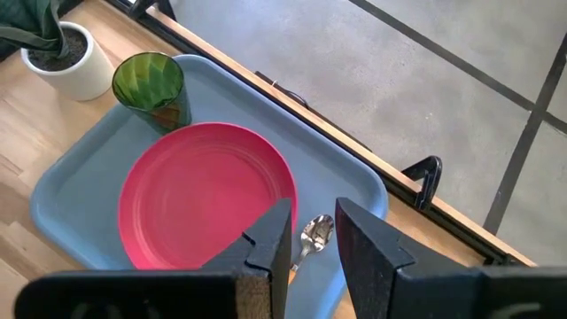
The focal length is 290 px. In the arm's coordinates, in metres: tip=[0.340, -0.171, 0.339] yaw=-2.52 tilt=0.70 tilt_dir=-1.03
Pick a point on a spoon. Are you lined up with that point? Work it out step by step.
Spoon: pixel (317, 230)
Spot straight below the gripper: (278, 249)
Gap right in the image ≈ 0.057 m
Gap up in the image ≈ 0.027 m
Image right, in the arm's axes = (cos(yaw), sin(yaw)) = (cos(-2.52), sin(-2.52)) = (-0.813, -0.582)
Image up, in the arm's axes = (-sin(yaw), cos(yaw)) = (0.582, -0.813)
Move = gap right · image right + gap up · image up = 0.057 · (-0.813, -0.582) + 0.027 · (0.582, -0.813) = (-0.031, -0.055) m
Target = tip + move = (0.340, -0.171) + (-0.031, -0.055) = (0.309, -0.226) m
Length of the move = √((-0.031)² + (-0.055)²) = 0.063 m
Lined up (within 0.02 m)? 0.063 ≥ 0.02, so no
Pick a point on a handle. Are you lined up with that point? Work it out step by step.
Handle: pixel (426, 169)
Spot straight below the gripper: (278, 249)
Gap right in the image ≈ 0.247 m
Gap up in the image ≈ 0.130 m
Image right, in the arm's axes = (cos(yaw), sin(yaw)) = (cos(-2.52), sin(-2.52)) = (-0.813, -0.582)
Image up, in the arm's axes = (-sin(yaw), cos(yaw)) = (0.582, -0.813)
Move = gap right · image right + gap up · image up = 0.247 · (-0.813, -0.582) + 0.130 · (0.582, -0.813) = (-0.125, -0.249) m
Target = tip + move = (0.340, -0.171) + (-0.125, -0.249) = (0.215, -0.420) m
Length of the move = √((-0.125)² + (-0.249)²) = 0.279 m
Lined up (within 0.02 m)? 0.279 ≥ 0.02, so no
